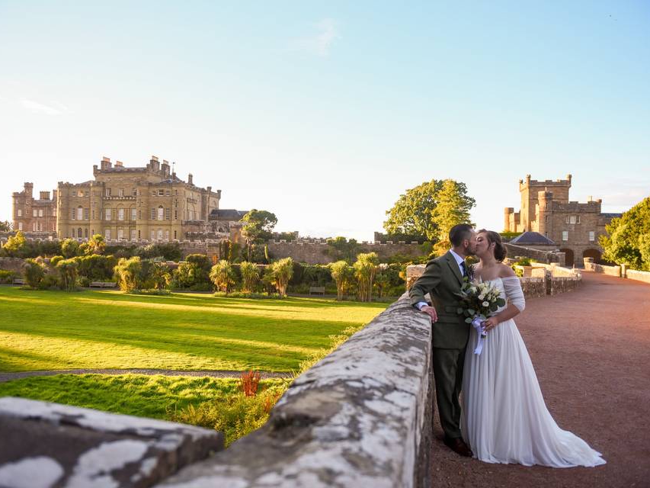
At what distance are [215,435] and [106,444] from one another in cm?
35

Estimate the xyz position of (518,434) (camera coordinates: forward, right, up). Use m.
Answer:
(4.24, 1.71, -1.69)

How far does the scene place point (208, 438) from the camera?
154cm

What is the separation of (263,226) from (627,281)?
53576 mm

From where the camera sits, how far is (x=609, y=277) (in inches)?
1318

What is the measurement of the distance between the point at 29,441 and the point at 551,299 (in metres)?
18.8

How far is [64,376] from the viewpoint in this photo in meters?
10.2

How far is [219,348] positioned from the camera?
43.9 feet

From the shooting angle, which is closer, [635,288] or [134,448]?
[134,448]

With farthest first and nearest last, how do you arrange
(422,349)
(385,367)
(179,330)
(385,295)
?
(385,295)
(179,330)
(422,349)
(385,367)

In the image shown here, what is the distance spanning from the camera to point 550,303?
16.1 m

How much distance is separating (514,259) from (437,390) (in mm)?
35172

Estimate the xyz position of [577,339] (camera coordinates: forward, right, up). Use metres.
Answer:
(9.86, 5.19, -1.97)

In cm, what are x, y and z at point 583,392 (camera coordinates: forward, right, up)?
(634, 341, -196)

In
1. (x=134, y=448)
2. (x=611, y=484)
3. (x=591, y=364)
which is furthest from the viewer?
(x=591, y=364)

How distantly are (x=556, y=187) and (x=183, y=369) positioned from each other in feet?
221

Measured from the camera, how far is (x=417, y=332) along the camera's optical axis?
3.80m

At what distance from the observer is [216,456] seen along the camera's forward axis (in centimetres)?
148

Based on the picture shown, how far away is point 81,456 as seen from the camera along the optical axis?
51.5 inches

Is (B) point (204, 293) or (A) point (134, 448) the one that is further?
(B) point (204, 293)

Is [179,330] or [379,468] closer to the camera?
[379,468]

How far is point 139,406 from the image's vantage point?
27.7ft

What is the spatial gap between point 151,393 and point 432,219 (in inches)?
1791
